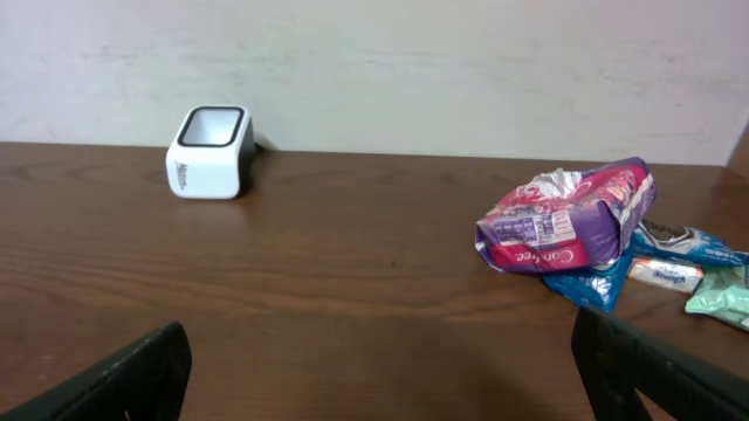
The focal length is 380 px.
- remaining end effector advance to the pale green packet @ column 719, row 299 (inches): 7
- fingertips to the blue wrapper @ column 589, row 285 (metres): 0.30
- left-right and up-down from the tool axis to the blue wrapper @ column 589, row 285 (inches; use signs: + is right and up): [7, -5]
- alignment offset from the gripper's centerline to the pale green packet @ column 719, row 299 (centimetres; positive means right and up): [29, -13]
